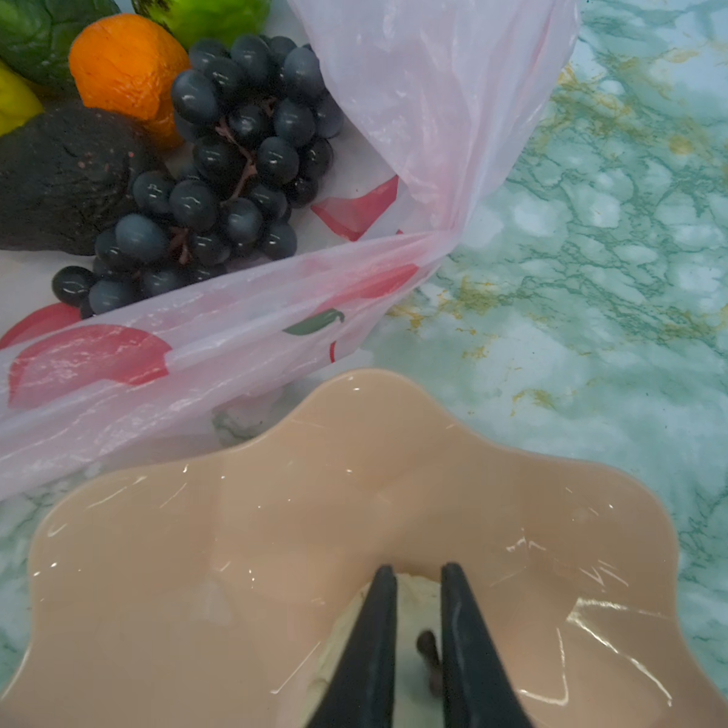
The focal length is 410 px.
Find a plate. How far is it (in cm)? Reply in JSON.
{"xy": [242, 535], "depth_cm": 15.1}
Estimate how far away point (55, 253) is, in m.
0.210
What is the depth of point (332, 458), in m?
0.147
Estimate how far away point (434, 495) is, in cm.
15.5
